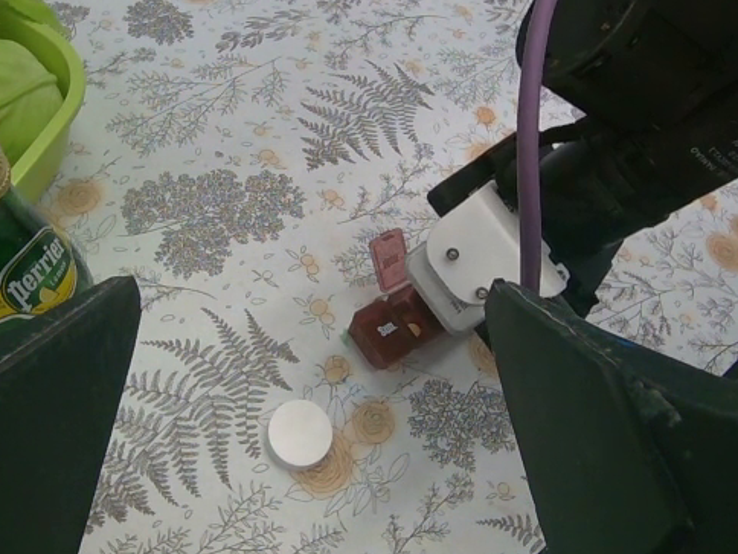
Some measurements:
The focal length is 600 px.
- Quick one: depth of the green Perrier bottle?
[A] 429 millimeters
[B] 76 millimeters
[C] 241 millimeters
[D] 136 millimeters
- C
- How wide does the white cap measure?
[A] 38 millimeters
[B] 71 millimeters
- A
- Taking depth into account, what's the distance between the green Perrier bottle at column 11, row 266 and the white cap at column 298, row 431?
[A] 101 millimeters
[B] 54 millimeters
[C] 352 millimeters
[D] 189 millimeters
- D
